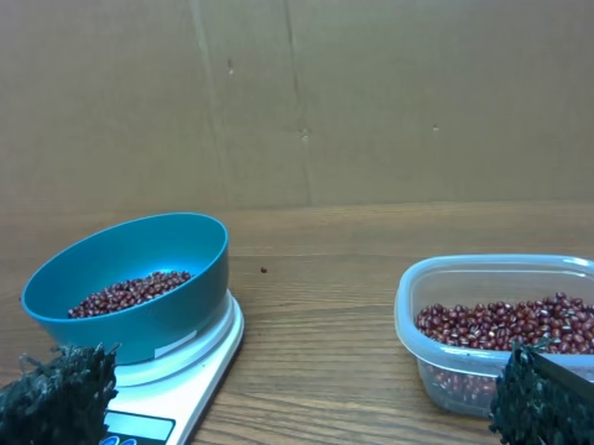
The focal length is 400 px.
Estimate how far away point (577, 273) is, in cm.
30.5
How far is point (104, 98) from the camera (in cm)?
65.9
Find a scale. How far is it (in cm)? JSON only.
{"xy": [167, 385], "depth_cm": 31.1}
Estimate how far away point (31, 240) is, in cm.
67.5
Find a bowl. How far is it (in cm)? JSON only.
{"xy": [172, 241], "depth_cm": 41.9}
